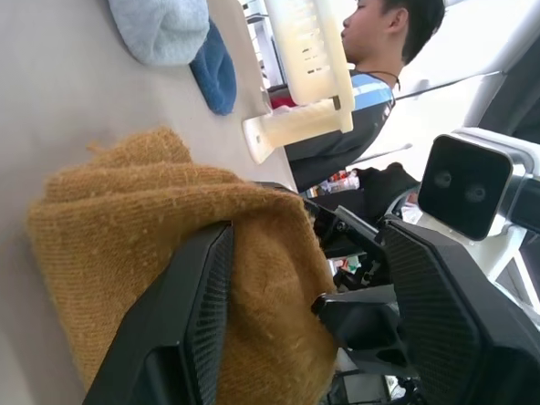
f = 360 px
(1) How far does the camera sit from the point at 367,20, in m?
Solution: 0.857
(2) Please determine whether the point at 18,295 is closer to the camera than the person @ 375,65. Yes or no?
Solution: Yes
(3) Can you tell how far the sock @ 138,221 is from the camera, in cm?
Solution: 8.5
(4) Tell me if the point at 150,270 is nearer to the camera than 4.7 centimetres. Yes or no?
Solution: No
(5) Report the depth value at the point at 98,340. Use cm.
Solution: 8.6
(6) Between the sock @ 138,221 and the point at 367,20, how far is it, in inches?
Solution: 36.6
